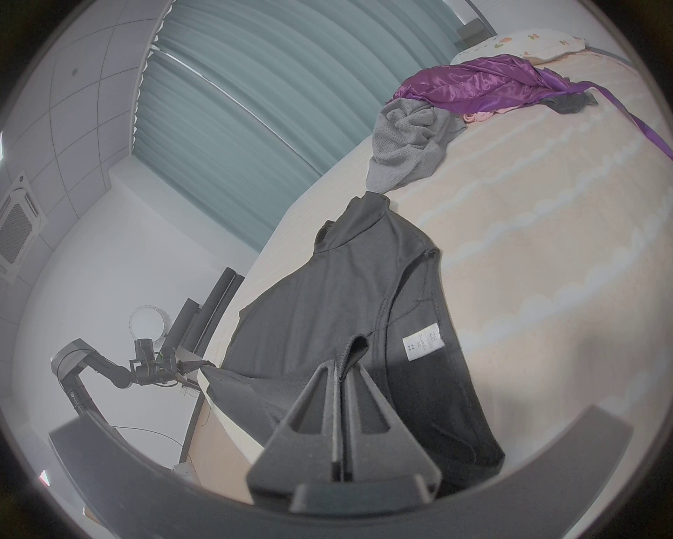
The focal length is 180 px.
Depth estimate for the spot at (278, 265), please.
A: 115 cm
B: 225 cm
C: 439 cm
D: 59 cm
-> D: 59 cm
Depth estimate for the spot at (265, 233), please.
A: 235 cm
B: 124 cm
C: 446 cm
-> A: 235 cm
Depth estimate for the spot at (252, 123), please.
A: 123 cm
B: 84 cm
C: 57 cm
-> A: 123 cm
Depth estimate for the spot at (353, 121), please.
A: 115 cm
B: 58 cm
-> A: 115 cm
Depth estimate for the spot at (396, 159), please.
A: 12 cm
B: 27 cm
-> B: 27 cm
Depth estimate for the spot at (440, 212), please.
A: 2 cm
B: 20 cm
C: 4 cm
D: 9 cm
-> B: 20 cm
How far is it from the spot at (404, 326) over to the spot at (440, 212)?
A: 1 cm
B: 14 cm
C: 7 cm
D: 3 cm
-> B: 14 cm
what depth is the spot at (404, 326) at
A: 5 cm
B: 3 cm
C: 9 cm
D: 15 cm
-> D: 15 cm
